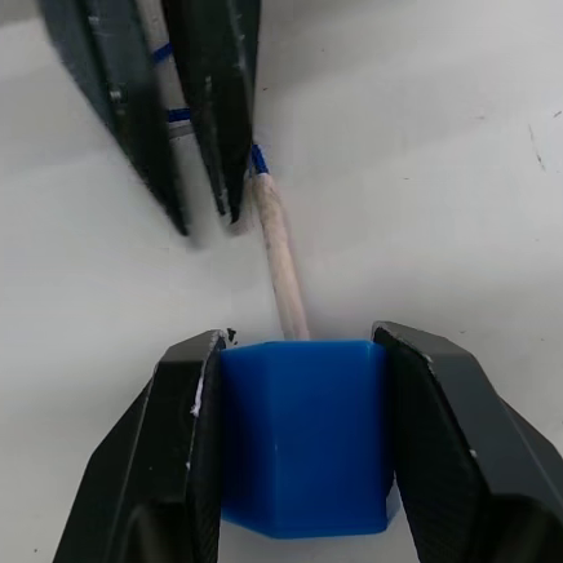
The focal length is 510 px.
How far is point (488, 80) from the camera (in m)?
0.120
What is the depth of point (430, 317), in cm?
10.5
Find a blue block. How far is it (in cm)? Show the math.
Position in the image: (305, 459)
Edges: (304, 342), (305, 536)
Size in the image = √((305 − 304)² + (536 − 342)²) = 194 px
Actual size ≈ 2.9 cm
Depth = focal length × actual size ÷ size in the image = 510 × 2.9 ÷ 194 = 7.6 cm
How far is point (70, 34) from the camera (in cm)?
8.1
